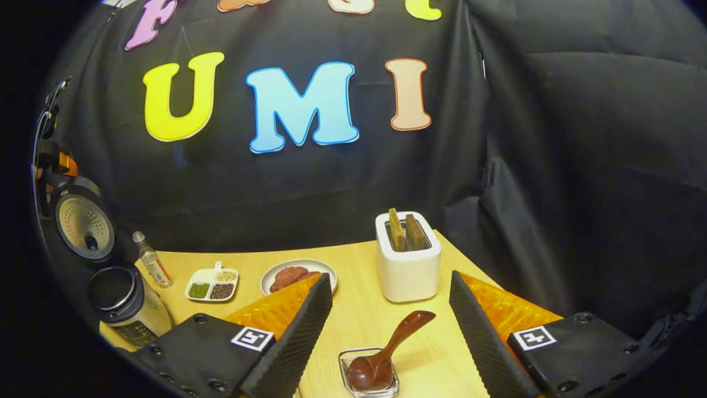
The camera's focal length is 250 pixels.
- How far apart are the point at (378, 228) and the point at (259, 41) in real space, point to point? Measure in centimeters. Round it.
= 79
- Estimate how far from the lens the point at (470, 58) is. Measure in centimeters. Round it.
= 79
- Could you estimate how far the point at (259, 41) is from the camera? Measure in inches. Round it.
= 24
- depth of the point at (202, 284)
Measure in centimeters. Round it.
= 57
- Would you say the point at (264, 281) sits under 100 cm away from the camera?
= Yes.
